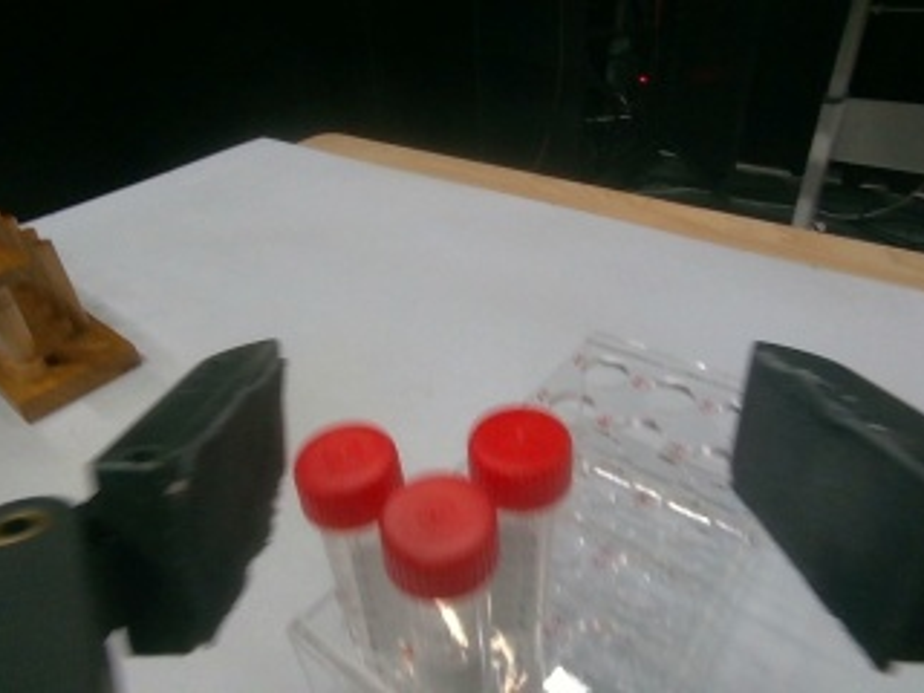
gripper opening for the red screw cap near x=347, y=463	2.0 centimeters.
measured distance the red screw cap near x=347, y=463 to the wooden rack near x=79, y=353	31.4 centimeters.
